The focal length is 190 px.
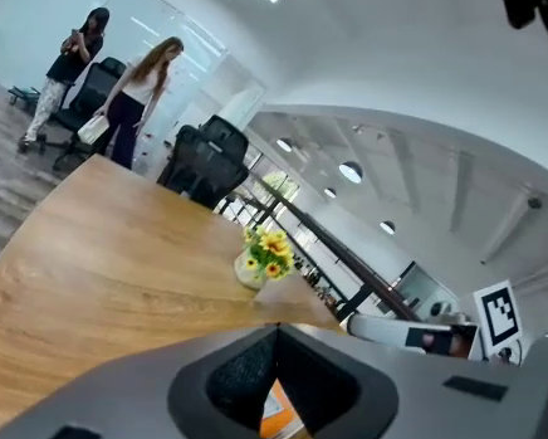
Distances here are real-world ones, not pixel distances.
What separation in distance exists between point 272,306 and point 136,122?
190.2cm

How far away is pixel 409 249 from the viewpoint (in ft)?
16.577

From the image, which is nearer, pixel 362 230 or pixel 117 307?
pixel 117 307

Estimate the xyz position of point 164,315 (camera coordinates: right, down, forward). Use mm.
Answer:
(-188, 161, 274)

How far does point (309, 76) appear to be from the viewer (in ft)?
8.703

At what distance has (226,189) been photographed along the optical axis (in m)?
1.224

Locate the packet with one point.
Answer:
(274, 415)

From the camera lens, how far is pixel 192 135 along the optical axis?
3.427 ft

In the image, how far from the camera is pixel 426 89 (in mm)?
1168

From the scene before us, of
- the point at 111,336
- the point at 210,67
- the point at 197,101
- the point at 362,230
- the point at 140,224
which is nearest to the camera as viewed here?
the point at 111,336

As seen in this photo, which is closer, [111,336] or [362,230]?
[111,336]

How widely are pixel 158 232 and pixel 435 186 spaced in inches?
206.83

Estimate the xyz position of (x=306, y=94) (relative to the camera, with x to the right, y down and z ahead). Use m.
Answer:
(0.447, -1.769, 2.424)

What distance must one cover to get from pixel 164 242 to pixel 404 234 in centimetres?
641.4

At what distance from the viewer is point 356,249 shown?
5.973 metres

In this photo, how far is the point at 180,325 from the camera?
0.280 metres

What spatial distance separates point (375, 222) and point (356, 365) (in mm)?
6381

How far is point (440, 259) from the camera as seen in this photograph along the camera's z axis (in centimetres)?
457.2
